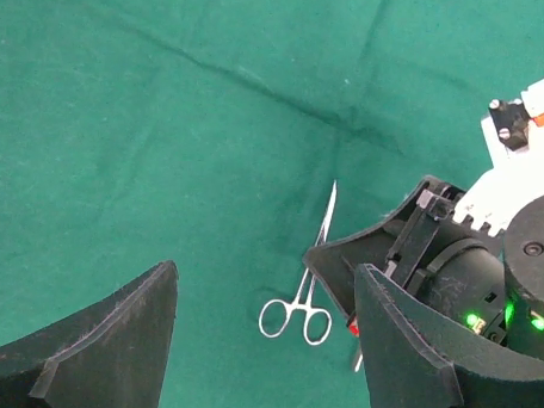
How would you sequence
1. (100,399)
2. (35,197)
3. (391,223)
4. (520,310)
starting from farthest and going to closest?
(35,197)
(391,223)
(520,310)
(100,399)

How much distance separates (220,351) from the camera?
0.342 metres

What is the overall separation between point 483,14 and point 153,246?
1.054 feet

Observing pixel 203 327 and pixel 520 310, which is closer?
pixel 520 310

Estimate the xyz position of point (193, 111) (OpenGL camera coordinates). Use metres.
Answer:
(-0.055, 0.065, -0.334)

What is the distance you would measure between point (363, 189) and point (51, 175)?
0.223 metres

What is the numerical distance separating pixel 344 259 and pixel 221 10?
19.6cm

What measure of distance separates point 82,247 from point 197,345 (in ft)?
0.347

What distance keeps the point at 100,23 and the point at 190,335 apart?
0.739 ft

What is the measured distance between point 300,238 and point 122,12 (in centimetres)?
20.1

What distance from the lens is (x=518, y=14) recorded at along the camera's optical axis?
0.387 meters

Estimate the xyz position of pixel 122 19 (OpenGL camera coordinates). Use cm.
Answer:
(-10.2, 12.6, -32.3)

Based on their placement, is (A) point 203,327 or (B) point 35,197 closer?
(B) point 35,197

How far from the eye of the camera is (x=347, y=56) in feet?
1.169

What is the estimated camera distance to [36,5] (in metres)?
0.312

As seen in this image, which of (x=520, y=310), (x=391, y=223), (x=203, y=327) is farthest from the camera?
(x=203, y=327)

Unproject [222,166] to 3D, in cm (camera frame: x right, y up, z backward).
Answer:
(-3.5, 2.7, -33.9)

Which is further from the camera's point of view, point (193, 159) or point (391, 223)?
point (193, 159)

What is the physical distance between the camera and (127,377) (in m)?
0.102

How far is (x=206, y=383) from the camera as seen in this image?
1.117ft

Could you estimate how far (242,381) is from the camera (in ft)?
1.135

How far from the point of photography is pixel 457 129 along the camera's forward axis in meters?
0.377

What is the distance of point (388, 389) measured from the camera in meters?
0.100
